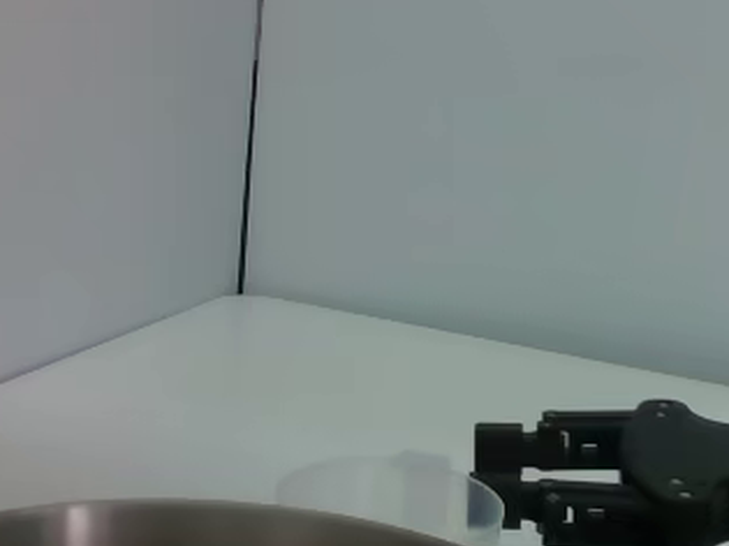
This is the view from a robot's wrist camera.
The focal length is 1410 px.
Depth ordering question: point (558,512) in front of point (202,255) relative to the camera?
Yes

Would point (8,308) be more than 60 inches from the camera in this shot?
No

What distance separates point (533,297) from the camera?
36.4 inches

